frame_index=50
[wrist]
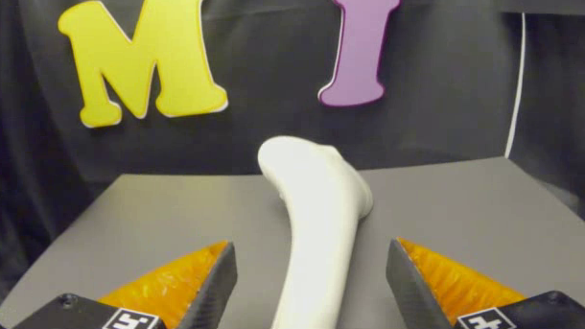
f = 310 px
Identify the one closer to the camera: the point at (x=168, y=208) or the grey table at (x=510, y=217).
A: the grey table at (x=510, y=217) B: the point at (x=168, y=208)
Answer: A
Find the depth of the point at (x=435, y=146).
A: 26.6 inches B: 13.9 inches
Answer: A
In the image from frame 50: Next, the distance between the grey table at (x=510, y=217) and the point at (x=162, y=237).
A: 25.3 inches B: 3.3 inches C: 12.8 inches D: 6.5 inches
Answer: C
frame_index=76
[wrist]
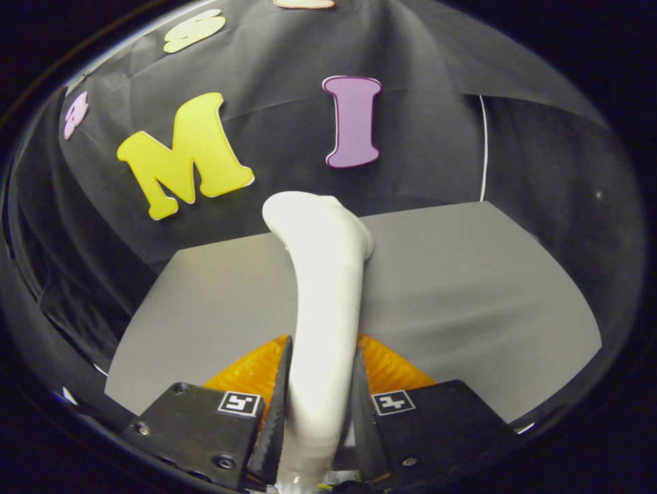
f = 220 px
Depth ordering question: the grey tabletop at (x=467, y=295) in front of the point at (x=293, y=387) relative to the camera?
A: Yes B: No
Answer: B
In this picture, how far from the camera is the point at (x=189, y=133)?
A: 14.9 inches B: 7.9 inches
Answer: A
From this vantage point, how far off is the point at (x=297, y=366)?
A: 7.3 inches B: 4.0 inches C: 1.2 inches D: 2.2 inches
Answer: B
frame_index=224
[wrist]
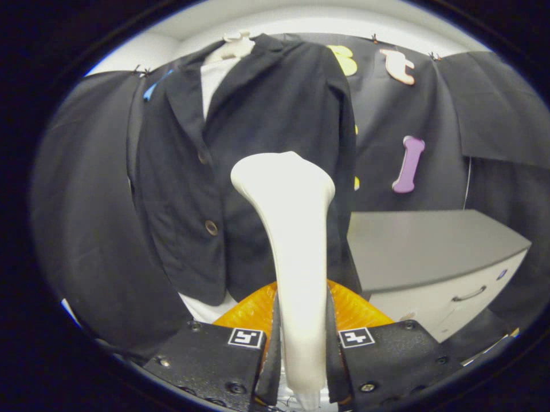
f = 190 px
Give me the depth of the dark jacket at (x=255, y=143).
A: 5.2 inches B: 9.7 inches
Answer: B
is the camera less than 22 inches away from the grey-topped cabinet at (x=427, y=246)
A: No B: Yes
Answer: B
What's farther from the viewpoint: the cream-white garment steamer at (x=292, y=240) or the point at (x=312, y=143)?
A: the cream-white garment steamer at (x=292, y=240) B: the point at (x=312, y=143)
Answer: B
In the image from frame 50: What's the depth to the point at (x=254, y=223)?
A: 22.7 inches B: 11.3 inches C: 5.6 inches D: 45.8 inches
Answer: B
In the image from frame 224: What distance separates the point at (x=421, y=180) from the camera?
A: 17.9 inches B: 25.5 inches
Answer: B
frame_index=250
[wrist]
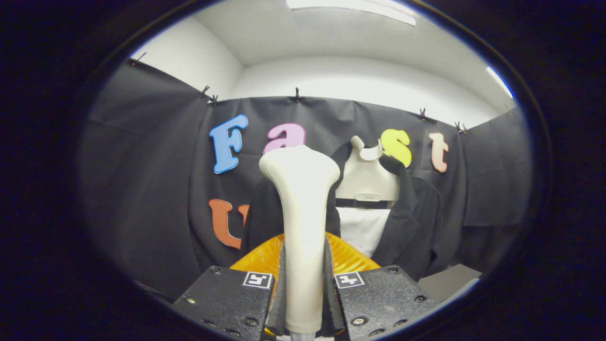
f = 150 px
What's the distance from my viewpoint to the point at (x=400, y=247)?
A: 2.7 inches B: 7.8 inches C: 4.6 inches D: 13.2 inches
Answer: B
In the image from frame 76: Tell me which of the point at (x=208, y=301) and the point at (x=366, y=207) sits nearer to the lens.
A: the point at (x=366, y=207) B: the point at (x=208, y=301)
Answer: B
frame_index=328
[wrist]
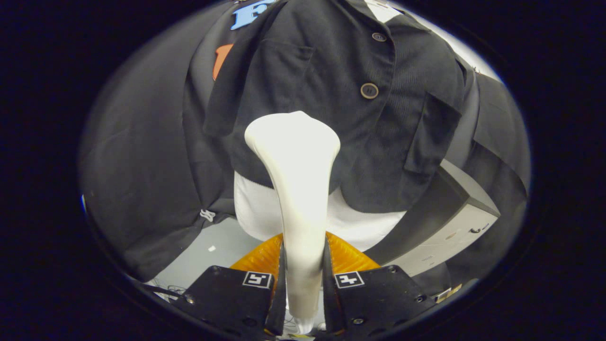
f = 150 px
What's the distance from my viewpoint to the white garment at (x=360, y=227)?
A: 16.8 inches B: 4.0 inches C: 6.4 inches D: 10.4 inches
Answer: D
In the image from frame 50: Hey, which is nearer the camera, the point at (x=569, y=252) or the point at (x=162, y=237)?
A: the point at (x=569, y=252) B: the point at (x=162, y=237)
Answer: A
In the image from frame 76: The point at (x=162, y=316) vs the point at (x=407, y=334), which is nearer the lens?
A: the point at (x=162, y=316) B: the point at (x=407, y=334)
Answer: B
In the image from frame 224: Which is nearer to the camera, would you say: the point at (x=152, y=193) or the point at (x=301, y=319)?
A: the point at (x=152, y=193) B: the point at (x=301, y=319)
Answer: B
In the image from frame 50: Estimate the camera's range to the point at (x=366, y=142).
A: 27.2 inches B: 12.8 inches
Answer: A
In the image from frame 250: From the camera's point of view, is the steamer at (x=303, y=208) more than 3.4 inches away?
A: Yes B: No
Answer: A
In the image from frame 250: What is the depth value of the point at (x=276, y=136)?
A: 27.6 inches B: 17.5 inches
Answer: A
